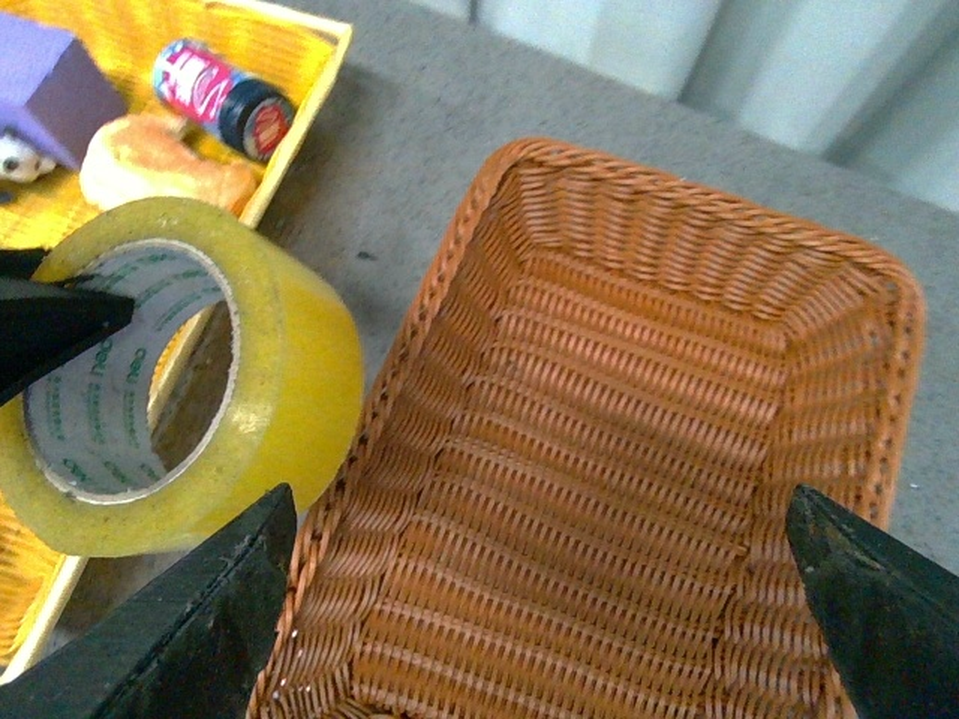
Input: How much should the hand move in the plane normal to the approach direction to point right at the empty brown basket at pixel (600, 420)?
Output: Right: 59 mm / down: 125 mm
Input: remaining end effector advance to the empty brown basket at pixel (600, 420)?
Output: 201 mm
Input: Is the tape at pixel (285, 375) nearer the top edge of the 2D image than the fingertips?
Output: Yes
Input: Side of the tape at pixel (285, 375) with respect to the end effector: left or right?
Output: Left
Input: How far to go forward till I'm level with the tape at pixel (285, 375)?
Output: 70 mm
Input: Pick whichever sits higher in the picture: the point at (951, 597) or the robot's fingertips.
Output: The robot's fingertips
